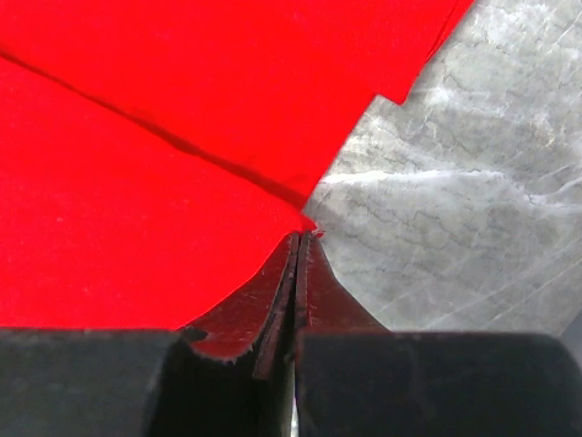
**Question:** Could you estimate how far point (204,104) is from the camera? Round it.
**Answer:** Approx. 6 inches

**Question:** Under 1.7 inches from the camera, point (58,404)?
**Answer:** Yes

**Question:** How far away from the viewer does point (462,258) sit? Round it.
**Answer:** Approx. 7 inches

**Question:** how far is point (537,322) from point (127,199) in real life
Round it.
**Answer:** Approx. 6 inches

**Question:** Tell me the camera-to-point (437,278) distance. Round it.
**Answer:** Approx. 7 inches

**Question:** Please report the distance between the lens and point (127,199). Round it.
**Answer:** Approx. 7 inches

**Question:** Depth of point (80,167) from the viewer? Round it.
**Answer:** Approx. 7 inches

